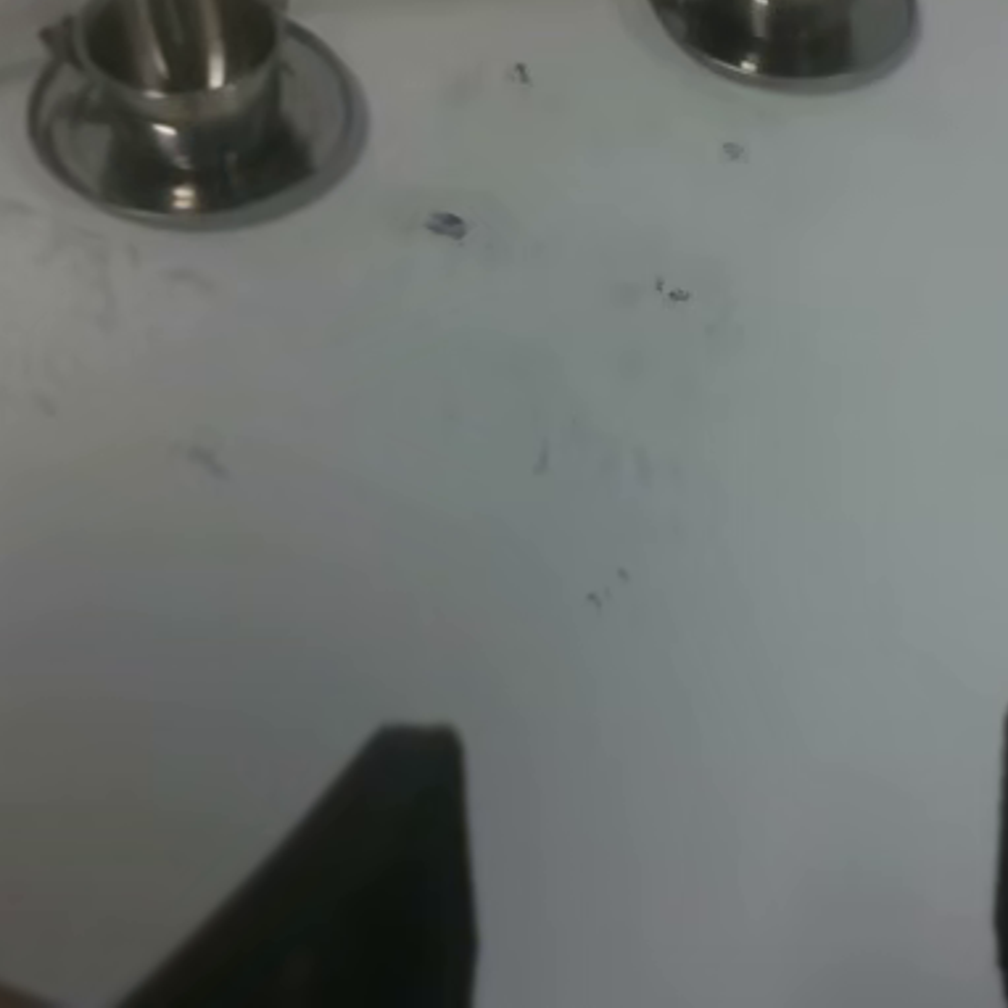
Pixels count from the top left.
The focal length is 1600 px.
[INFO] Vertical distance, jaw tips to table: 9 in.
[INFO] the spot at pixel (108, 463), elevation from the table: 0 in.
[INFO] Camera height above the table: 14 in.
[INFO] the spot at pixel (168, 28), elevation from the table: 1 in.
